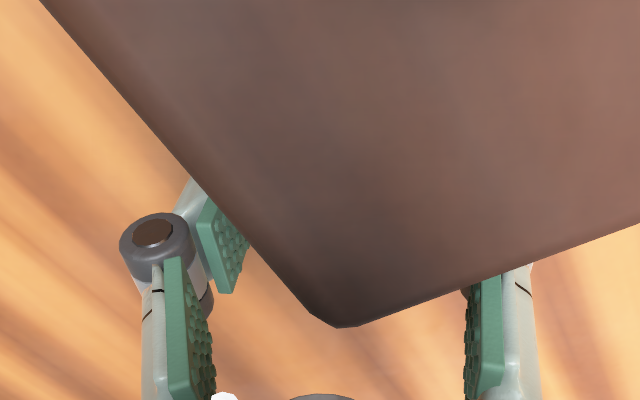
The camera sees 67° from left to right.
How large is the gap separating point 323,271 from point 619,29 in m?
0.047

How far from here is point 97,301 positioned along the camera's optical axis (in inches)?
7.30

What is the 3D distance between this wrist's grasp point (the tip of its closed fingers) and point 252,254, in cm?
5.2

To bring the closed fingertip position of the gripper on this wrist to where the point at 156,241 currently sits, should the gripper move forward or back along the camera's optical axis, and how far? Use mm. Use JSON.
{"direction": "back", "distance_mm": 36}

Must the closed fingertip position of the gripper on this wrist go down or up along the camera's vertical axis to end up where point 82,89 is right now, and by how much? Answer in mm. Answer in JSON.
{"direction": "up", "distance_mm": 23}

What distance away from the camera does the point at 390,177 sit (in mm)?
62

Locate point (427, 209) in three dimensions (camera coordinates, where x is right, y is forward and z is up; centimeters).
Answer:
(1.4, 6.5, -0.1)

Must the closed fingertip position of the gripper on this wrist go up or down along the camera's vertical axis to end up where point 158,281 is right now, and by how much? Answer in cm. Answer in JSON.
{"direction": "down", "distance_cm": 2.4}

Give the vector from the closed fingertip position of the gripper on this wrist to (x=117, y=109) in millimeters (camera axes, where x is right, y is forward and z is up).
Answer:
(-60, 3, 18)

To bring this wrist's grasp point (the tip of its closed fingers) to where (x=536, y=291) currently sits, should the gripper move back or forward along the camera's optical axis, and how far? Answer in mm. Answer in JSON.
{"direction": "forward", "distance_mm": 49}

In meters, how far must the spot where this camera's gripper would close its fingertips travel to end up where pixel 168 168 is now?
0.051

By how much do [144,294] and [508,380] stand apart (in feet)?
0.235

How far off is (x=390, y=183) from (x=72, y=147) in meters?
0.118

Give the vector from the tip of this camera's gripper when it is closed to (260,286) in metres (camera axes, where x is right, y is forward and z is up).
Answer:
(-0.024, 0.046, -0.040)

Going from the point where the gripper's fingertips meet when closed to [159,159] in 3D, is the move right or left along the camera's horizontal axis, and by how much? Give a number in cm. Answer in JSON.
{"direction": "left", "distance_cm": 5.1}

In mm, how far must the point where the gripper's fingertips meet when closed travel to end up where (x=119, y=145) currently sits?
63

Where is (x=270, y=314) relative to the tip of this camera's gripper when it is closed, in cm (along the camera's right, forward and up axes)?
(-2.2, 5.5, -5.3)

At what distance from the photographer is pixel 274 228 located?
2.64 inches

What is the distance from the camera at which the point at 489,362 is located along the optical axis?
0.247ft

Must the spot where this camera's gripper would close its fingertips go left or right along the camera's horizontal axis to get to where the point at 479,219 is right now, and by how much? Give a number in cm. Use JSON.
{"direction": "right", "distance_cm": 2.0}
